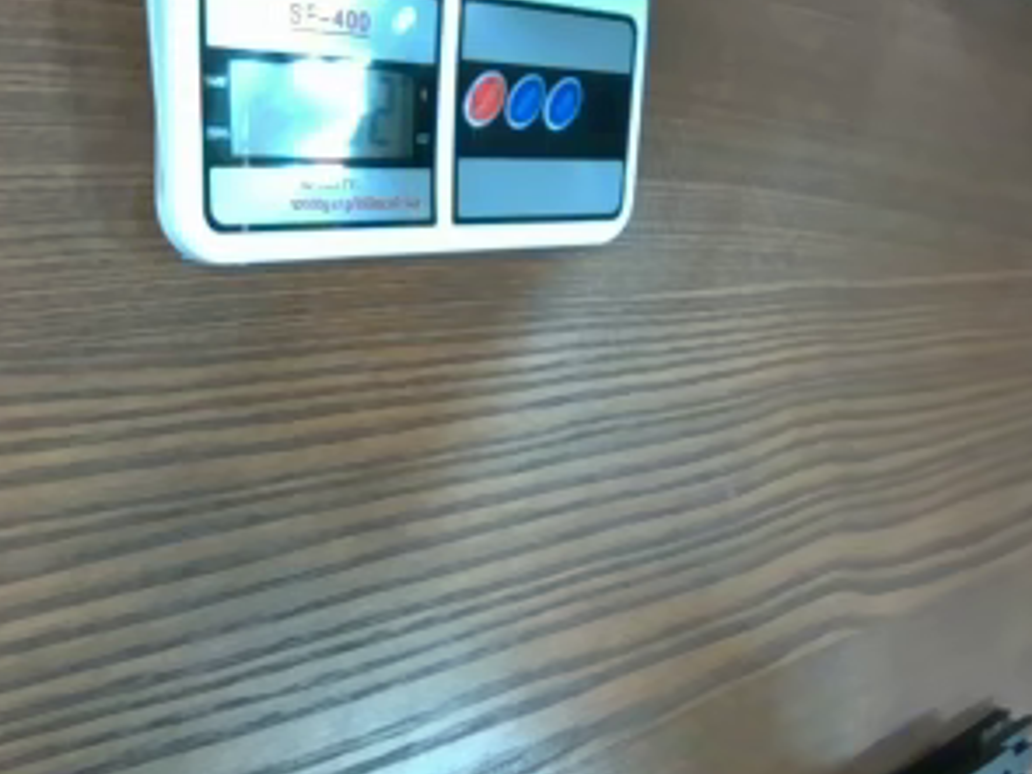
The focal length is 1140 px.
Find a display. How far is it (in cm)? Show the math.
Position in the image: (323, 110)
Edges: (318, 160), (321, 62)
Span in the image = sqrt((321 - 318)^2 + (160 - 62)^2) = 98 px
Real span: about 2.1 cm
Distance from the camera = focal length * real span / span in the image = 1140 * 2.1 / 98 = 24.4 cm
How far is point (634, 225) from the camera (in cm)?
36.0
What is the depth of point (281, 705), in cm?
29.7
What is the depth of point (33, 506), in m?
0.25
